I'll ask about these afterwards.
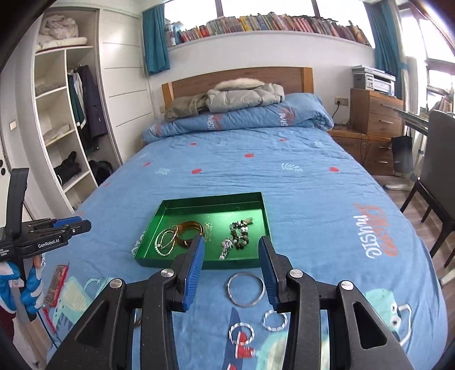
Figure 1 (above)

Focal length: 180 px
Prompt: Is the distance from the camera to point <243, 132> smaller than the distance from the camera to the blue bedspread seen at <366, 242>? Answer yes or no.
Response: No.

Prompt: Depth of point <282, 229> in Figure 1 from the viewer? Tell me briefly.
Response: 40 cm or so.

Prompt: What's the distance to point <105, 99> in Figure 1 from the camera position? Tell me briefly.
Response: About 106 cm.

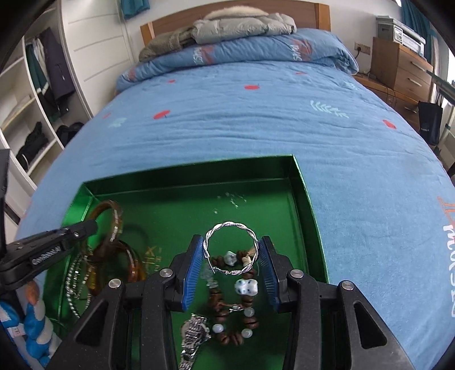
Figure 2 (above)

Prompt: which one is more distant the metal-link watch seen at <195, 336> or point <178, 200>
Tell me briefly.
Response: Farther: point <178, 200>

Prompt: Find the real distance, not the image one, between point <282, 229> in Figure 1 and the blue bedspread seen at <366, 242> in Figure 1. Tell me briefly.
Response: The distance is about 22 cm.

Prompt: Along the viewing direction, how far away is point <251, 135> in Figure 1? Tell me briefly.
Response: I'd say 109 cm.

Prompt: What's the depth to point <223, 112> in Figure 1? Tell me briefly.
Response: About 123 cm.

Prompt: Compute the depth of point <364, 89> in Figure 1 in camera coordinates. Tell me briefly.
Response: I'd say 105 cm.

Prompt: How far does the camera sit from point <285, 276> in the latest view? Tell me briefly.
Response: That's 8 cm.

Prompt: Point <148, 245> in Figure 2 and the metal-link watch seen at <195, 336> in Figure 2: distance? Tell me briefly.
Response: roughly 10 cm

